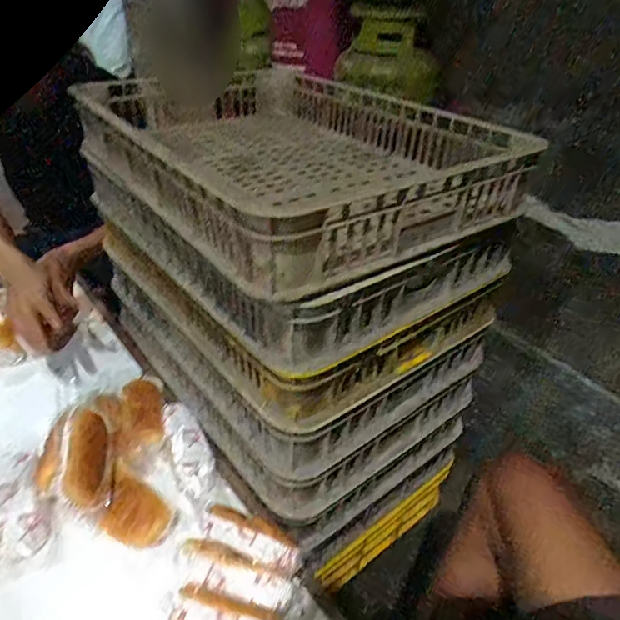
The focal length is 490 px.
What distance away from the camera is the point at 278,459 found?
1.983 feet

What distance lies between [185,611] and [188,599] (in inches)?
0.44

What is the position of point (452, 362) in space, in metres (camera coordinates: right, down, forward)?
(0.209, 0.078, 0.726)

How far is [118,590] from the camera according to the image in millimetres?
611

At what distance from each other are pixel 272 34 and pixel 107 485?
118.0 cm

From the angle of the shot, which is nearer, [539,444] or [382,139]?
[382,139]

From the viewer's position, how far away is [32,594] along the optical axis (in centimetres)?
60.5

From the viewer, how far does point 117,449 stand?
699 millimetres

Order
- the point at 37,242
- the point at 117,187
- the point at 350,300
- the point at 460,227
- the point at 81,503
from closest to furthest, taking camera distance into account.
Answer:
the point at 350,300
the point at 460,227
the point at 81,503
the point at 117,187
the point at 37,242

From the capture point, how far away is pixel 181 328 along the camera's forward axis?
2.287 feet

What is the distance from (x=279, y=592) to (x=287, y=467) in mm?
134

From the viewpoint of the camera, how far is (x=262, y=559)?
585 millimetres

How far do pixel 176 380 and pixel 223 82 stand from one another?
562 mm

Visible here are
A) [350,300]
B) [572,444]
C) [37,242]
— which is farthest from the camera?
[37,242]

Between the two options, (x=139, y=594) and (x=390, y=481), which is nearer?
(x=139, y=594)

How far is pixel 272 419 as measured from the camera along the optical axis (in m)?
0.559

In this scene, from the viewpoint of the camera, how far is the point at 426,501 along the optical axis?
946 millimetres

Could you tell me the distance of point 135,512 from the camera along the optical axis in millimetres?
650

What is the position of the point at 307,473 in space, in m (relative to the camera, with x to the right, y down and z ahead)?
(-0.003, 0.203, 0.612)

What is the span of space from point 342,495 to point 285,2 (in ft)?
3.875

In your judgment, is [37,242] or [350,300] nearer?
[350,300]

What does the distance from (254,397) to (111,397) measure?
0.315m

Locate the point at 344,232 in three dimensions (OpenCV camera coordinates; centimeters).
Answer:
(3.1, -7.0, 44.3)
